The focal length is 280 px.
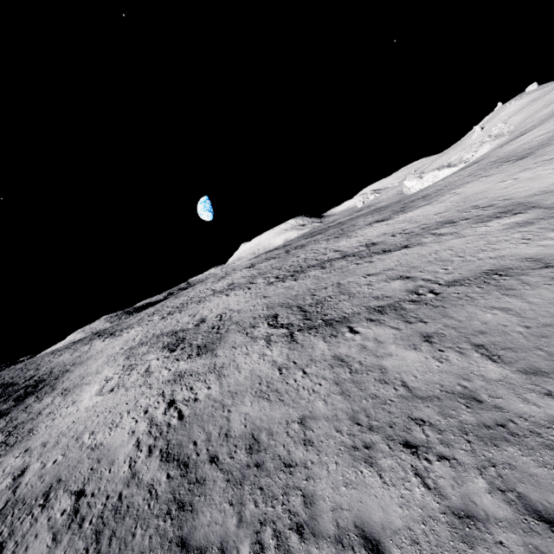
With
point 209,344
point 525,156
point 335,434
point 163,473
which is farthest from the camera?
point 525,156

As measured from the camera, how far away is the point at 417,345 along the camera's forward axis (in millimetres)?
13438

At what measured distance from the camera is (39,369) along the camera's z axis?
5500cm

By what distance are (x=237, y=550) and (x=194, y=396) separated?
996 cm

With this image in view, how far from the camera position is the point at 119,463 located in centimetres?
1373

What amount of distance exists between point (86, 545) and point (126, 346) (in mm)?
36677

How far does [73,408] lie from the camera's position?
998 inches

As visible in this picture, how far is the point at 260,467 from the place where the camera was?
10.3 meters

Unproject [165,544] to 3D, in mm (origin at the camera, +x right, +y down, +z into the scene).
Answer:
(-3589, 8616, 8938)

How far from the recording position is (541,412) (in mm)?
8453

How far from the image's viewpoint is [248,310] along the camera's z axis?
30.1m

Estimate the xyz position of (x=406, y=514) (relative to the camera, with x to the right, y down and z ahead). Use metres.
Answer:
(3.41, 6.26, 7.30)

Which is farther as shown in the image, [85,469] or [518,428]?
[85,469]

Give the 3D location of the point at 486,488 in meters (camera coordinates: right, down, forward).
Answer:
(5.44, 5.50, 7.20)

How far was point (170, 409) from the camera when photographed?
16.7 metres

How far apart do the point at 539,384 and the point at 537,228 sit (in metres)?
15.8

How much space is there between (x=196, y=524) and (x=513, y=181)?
4157cm

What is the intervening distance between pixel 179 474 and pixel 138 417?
7.45 meters

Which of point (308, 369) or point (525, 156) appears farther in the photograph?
point (525, 156)

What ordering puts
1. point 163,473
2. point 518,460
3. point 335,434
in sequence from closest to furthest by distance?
point 518,460, point 335,434, point 163,473

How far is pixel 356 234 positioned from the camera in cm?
4672

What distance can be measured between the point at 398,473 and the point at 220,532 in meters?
5.81

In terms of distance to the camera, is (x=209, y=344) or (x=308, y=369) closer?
(x=308, y=369)
